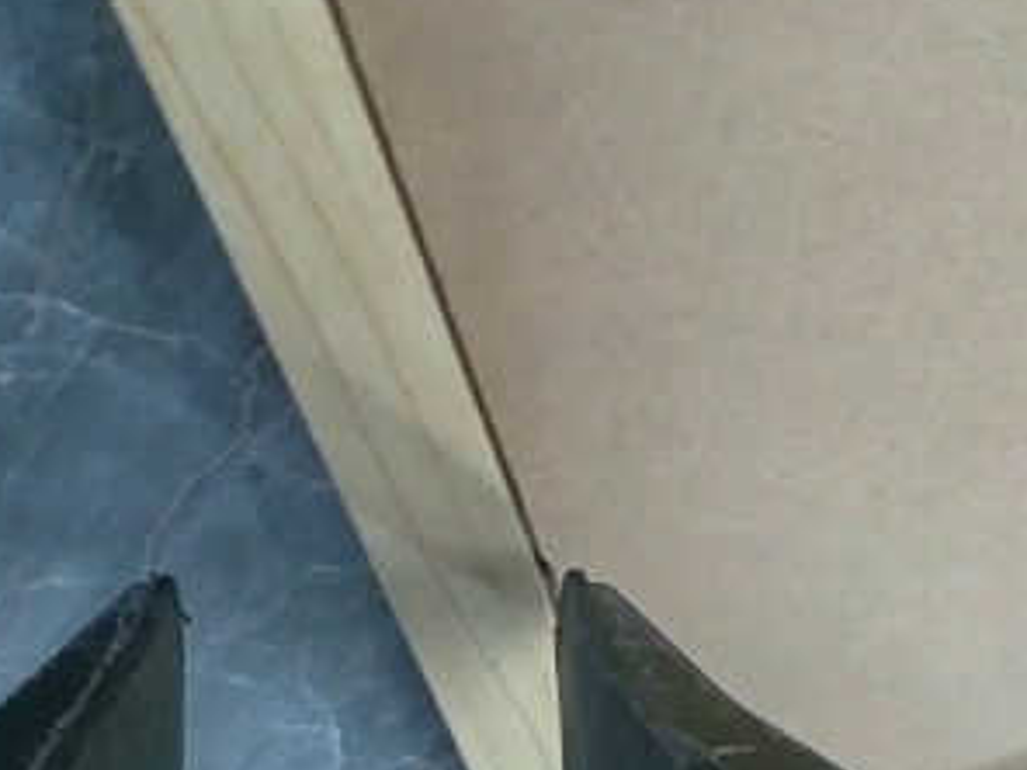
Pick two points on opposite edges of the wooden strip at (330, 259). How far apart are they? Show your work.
True size ≈ 1.5 cm
Endpoints: (252, 296), (412, 222)
Size in pixels = √((412 - 252)² + (296 - 222)²) = 176 px
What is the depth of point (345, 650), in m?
0.176
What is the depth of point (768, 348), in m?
0.151
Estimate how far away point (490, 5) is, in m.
0.126
